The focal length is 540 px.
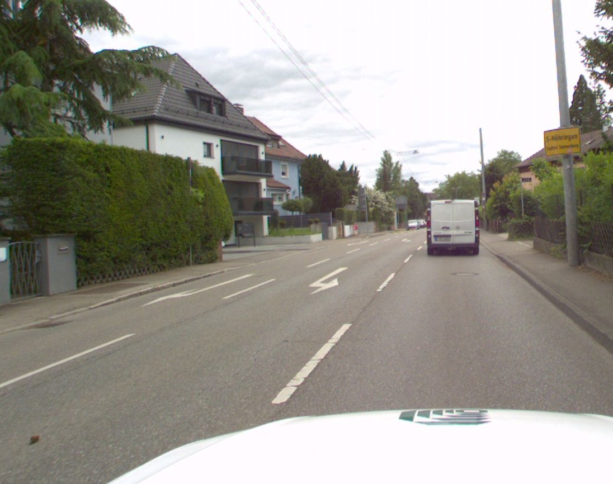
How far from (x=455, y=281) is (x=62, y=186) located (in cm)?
957

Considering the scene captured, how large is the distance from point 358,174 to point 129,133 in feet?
155

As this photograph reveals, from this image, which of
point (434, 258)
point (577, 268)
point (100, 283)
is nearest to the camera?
point (577, 268)

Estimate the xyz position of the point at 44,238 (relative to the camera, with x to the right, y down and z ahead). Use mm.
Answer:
(-5640, -141, 14092)

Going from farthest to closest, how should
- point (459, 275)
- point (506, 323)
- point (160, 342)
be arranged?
point (459, 275), point (160, 342), point (506, 323)

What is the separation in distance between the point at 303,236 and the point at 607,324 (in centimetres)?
3195

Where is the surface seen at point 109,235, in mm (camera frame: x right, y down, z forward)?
(-4765, -233, 15554)

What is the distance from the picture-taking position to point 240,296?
11.1 meters

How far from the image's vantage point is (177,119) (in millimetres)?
33380

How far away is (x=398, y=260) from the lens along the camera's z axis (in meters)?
16.5

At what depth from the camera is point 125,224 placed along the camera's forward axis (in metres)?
16.2

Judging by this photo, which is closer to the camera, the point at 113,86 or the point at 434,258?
the point at 434,258

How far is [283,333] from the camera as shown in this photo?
720cm

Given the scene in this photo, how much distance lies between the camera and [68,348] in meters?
7.89

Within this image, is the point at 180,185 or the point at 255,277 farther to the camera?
the point at 180,185

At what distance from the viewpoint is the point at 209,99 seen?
3693 cm

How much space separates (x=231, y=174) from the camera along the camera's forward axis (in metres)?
36.9

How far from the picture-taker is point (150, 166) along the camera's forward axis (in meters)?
17.6

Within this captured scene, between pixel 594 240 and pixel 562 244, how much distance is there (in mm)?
2736

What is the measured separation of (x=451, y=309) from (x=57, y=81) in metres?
17.8

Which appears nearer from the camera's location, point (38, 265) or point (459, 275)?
point (459, 275)

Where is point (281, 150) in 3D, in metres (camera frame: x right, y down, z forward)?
(-1.92, -8.78, 53.57)

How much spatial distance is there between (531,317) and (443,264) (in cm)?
762
